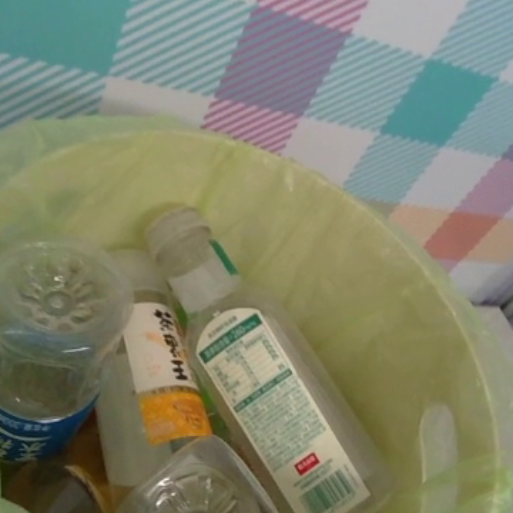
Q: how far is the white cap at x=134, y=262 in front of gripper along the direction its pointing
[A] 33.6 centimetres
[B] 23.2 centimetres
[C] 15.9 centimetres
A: B
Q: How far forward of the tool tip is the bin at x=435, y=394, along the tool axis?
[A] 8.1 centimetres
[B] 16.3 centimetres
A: B
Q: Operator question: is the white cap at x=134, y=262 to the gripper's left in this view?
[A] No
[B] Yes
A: B
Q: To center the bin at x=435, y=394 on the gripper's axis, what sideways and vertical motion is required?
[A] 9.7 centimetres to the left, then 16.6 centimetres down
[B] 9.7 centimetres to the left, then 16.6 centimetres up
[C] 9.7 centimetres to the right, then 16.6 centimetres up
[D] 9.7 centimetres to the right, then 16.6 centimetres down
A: D
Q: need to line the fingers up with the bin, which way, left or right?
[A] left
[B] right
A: B
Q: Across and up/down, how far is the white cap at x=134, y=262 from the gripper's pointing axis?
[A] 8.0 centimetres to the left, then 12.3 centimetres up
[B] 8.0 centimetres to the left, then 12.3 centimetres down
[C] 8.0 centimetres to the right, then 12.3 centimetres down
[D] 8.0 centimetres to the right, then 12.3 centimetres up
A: B
